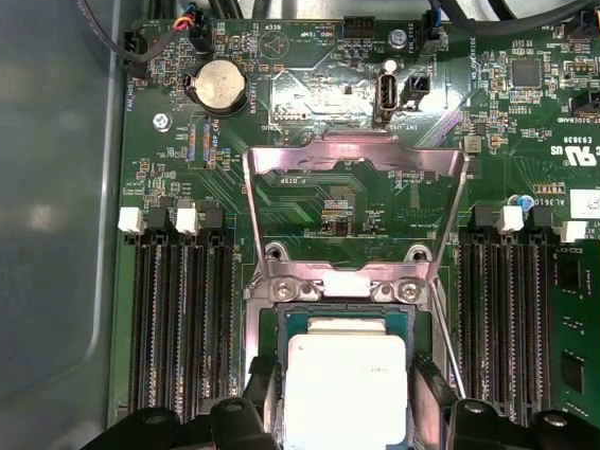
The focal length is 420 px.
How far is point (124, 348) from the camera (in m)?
0.159
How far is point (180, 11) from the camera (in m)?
0.191
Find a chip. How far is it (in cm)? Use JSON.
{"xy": [526, 71], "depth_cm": 16.8}
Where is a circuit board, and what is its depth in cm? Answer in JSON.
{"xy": [497, 103], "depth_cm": 16.8}
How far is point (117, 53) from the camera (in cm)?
15.2
